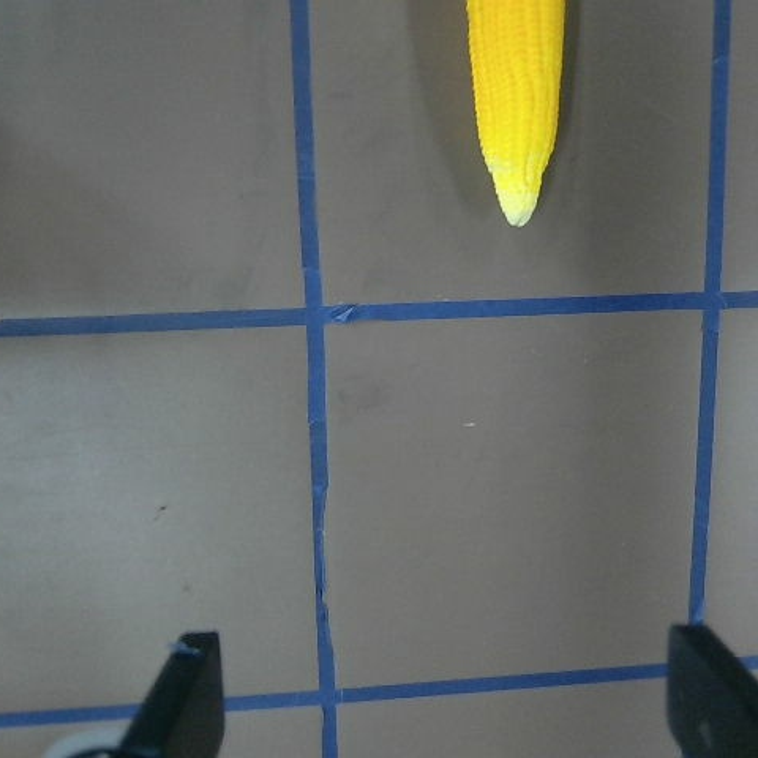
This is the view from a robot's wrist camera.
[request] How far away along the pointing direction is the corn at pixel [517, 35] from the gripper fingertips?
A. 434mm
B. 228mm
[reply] B
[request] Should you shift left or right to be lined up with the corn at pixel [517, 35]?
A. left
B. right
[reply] B
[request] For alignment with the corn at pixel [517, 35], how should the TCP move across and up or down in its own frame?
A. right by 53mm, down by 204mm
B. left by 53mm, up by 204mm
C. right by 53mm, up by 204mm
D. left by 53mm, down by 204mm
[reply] C
